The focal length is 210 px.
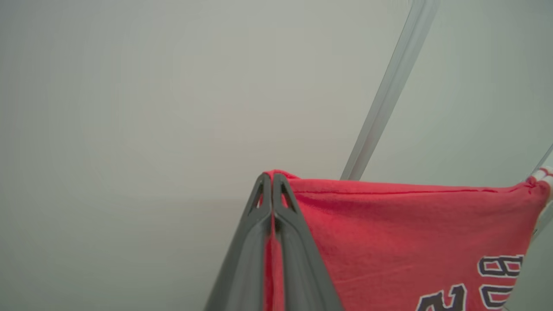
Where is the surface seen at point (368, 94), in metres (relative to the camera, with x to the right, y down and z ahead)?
(0.168, -0.098, 0.378)

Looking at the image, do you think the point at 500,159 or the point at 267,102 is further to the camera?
the point at 500,159

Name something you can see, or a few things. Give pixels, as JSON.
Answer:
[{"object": "garment", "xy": [389, 242]}]

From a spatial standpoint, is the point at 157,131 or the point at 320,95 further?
the point at 320,95

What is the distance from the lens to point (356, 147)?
0.432m

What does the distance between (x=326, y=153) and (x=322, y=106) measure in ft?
0.321

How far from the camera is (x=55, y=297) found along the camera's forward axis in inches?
13.42

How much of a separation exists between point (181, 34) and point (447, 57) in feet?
1.568

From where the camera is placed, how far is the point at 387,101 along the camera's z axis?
15.99 inches

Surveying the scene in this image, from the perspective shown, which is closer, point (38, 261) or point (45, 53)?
point (45, 53)

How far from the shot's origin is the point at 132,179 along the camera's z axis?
0.302 meters

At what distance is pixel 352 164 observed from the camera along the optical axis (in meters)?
0.453

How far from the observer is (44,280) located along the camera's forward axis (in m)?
0.319

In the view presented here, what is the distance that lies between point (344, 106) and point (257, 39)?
186mm

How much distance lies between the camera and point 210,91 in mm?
284

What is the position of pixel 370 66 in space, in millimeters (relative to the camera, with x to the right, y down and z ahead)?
(160, -138, 351)

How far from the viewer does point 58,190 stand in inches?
10.72

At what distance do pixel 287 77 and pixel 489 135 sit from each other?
2.156ft
